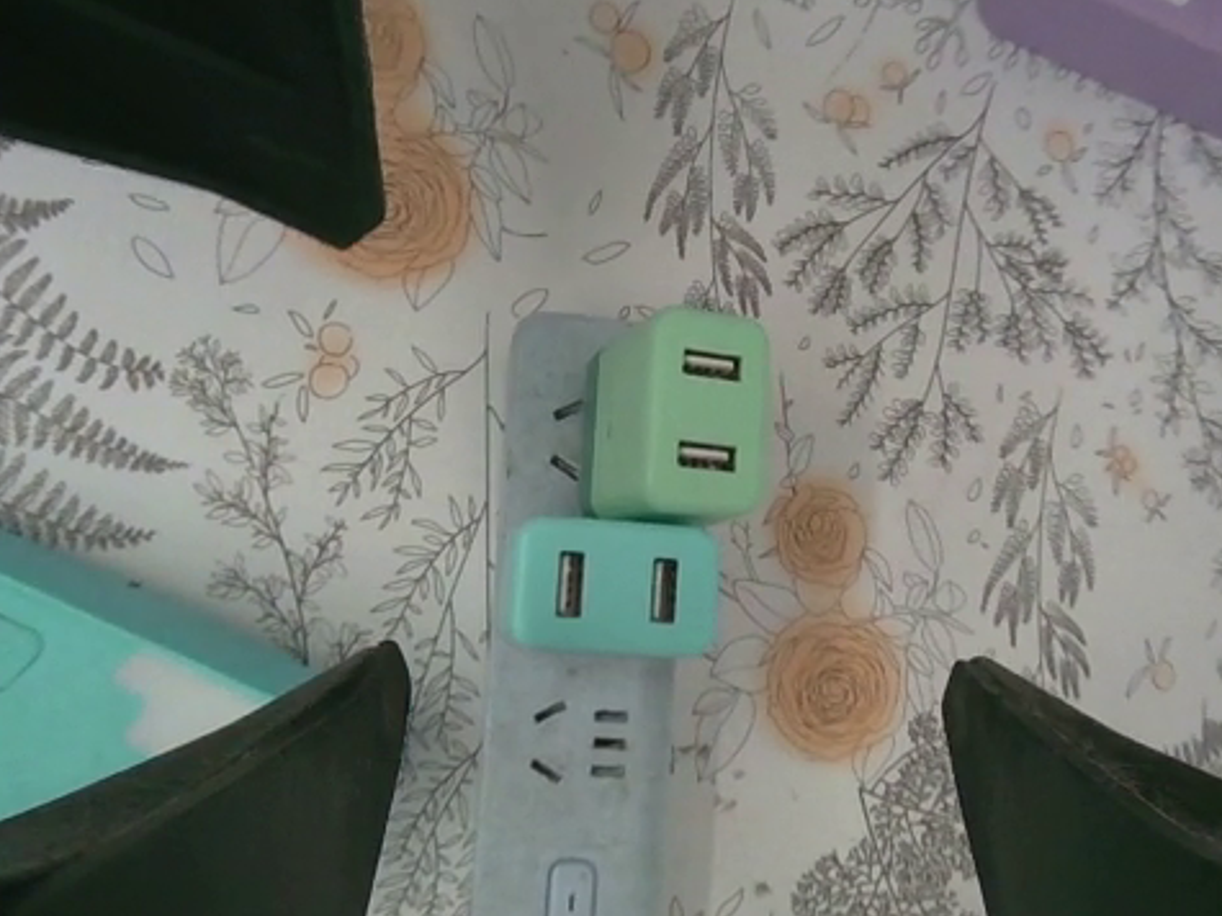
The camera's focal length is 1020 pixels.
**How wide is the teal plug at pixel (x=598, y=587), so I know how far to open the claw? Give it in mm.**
about 24 mm

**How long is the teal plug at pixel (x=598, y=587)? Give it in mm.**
about 40 mm

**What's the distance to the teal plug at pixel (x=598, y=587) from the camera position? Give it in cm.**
about 19.2 cm

